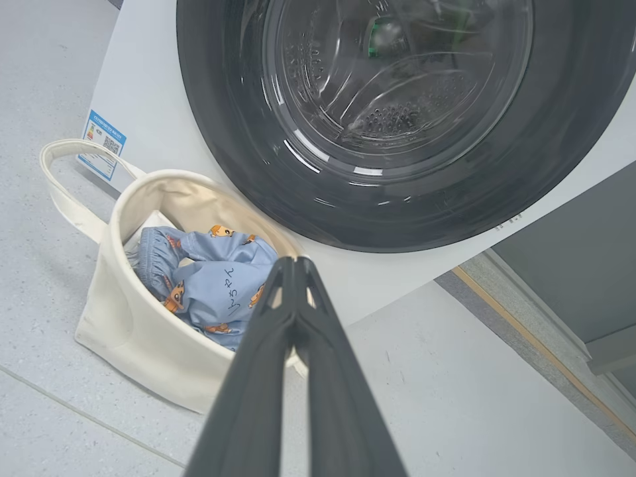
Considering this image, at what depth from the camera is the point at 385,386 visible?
2.636 ft

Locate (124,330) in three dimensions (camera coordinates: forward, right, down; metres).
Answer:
(0.389, -0.237, 0.115)

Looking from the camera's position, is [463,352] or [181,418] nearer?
[181,418]

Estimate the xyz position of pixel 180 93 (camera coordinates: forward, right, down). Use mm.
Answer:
(445, -194, -205)

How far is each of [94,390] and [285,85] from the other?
48.5 centimetres

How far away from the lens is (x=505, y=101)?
1.188ft

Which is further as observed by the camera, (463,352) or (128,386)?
(463,352)

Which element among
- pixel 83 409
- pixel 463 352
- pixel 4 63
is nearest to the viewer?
pixel 83 409

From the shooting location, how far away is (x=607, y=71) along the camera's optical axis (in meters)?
0.304

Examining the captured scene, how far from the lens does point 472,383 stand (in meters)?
1.083

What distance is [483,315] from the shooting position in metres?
1.399

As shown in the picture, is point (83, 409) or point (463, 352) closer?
point (83, 409)

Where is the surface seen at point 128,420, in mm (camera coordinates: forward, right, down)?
(427, -258, 249)

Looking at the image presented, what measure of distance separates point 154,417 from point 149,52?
51.2 cm

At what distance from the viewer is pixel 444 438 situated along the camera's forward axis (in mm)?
838

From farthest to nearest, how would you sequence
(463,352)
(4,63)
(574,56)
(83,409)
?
(463,352) → (4,63) → (83,409) → (574,56)

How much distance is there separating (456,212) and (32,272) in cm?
60.9

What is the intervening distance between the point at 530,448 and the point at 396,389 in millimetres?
661

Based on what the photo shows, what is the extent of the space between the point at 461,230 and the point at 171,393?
45.3 cm

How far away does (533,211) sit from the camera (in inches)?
17.48

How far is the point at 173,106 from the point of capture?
460mm

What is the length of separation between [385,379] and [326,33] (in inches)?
29.77

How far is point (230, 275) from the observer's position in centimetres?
38.3
